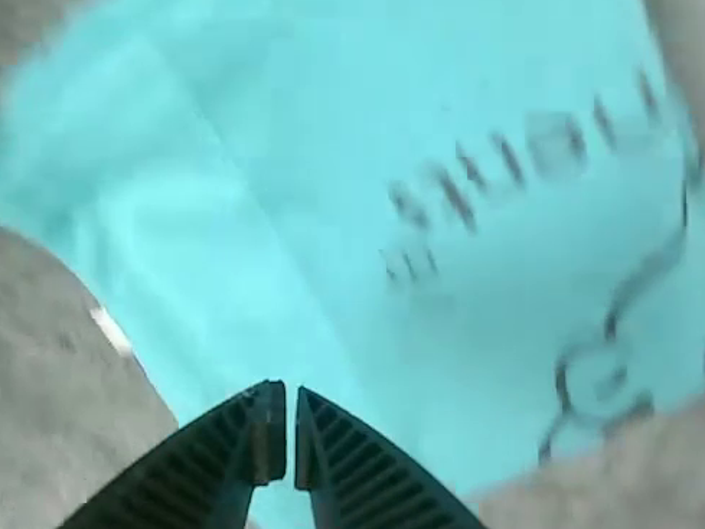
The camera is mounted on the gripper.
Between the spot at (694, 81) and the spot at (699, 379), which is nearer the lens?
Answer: The spot at (694, 81).
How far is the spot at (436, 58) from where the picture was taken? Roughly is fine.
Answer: 17 centimeters.
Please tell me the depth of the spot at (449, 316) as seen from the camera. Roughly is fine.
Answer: 20 centimeters.
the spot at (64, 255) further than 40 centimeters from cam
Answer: No.
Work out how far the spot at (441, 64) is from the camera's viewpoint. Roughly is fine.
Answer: 17 centimeters.
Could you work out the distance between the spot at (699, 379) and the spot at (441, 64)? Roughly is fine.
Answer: 13 centimeters.
